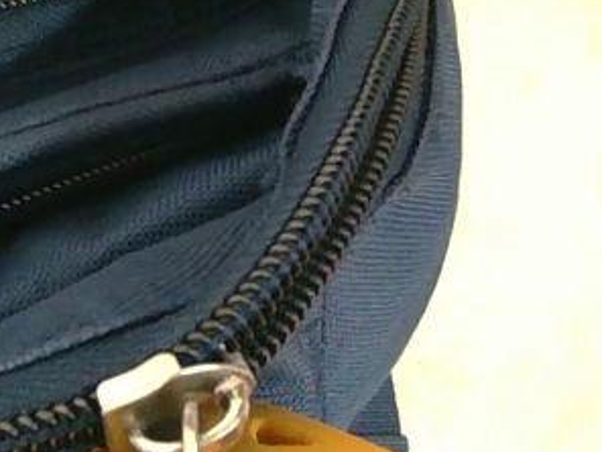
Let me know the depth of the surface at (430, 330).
10.1in
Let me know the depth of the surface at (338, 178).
3.5in
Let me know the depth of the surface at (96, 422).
2.7in
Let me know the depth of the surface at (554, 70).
12.6in
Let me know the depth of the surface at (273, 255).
3.2in
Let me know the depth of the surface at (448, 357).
10.1in
